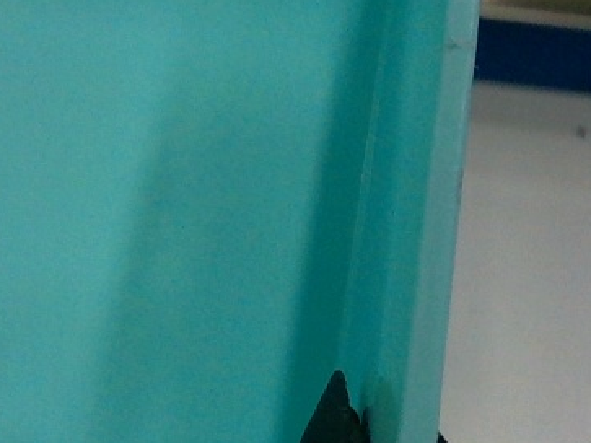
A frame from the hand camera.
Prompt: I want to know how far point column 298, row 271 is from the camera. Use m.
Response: 0.182 m, roughly.

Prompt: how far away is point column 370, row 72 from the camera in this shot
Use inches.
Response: It's 7.6 in away.

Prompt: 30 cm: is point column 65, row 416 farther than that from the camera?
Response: No

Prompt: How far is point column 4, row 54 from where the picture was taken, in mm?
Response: Roughly 202 mm from the viewpoint.

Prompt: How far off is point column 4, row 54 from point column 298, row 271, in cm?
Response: Looks like 11.2 cm.

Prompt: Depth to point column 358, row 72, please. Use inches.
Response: I'd estimate 7.7 in.

